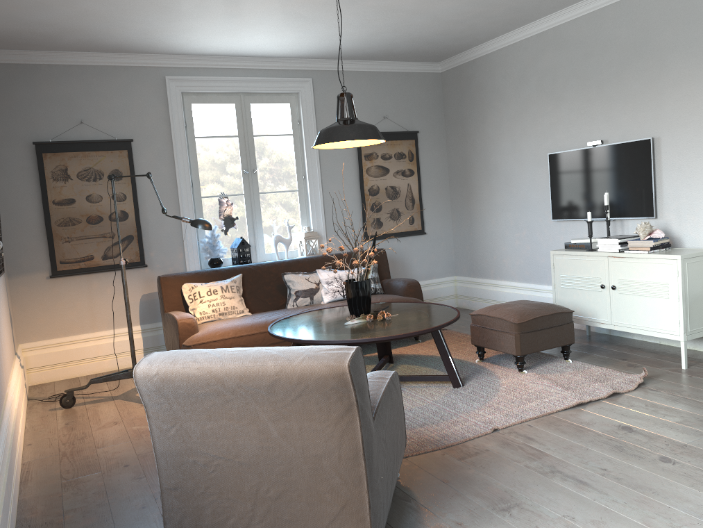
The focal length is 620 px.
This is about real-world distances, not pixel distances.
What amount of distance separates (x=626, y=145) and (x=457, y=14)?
171 centimetres

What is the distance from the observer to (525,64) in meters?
5.70

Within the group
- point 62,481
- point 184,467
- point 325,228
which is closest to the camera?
point 184,467

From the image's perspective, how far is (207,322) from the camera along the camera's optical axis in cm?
498

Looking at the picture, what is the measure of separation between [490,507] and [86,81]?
15.5 ft

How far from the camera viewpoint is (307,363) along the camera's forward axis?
1972mm

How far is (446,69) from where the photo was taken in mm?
6755

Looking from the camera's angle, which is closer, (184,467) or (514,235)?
(184,467)

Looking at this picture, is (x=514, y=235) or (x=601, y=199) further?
(x=514, y=235)

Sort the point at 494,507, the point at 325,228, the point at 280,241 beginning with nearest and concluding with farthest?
the point at 494,507 < the point at 280,241 < the point at 325,228

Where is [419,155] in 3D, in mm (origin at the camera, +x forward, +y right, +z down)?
(6796, 752, -1194)

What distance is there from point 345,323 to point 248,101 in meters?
2.91

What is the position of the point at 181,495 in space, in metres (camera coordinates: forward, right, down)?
(2.23, -0.61, 0.83)

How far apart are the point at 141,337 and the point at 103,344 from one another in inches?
12.7

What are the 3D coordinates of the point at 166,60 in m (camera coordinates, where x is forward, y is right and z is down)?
(5.52, -1.66, -1.82)

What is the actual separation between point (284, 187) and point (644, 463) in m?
4.27

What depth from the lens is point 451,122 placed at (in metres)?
6.82

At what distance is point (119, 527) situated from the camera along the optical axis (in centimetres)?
260

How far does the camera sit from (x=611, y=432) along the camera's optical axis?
124 inches

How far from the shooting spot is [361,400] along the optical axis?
203 cm

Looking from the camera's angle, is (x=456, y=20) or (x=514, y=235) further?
(x=514, y=235)

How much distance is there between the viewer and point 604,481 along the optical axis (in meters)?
2.63

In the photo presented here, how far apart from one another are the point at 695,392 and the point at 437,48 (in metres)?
4.00
